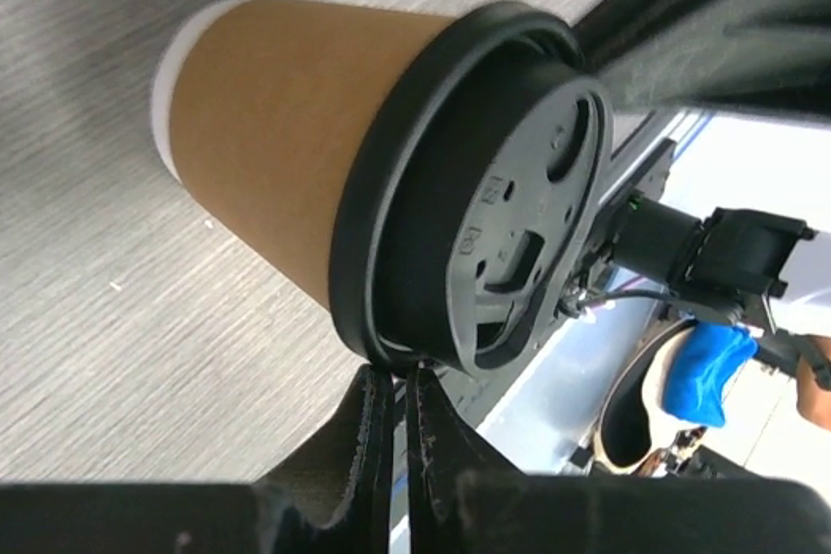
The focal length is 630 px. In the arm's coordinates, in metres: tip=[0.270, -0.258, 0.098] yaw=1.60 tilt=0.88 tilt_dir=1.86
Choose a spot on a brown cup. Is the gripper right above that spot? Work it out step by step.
Brown cup: at (271, 86)
Going straight down, the gripper lands at: (180, 238)
Gap right in the picture ~ 0.005 m
Gap up in the picture ~ 0.059 m
Picture right, in the arm's axes = (cos(yaw), sin(yaw)) = (cos(1.60), sin(1.60)) = (-0.029, 1.000)
Picture up, in the arm's axes = (-sin(yaw), cos(yaw)) = (-1.000, -0.029)
Move = gap right * picture right + gap up * picture up = 0.005 * (-0.029, 1.000) + 0.059 * (-1.000, -0.029) = (-0.059, 0.003) m
Goal = tip + move = (0.270, -0.258) + (-0.059, 0.003) = (0.211, -0.255) m
Length of the move = sqrt((-0.059)**2 + 0.003**2) = 0.059 m
Lined up (within 0.02 m)? 0.059 >= 0.02, so no
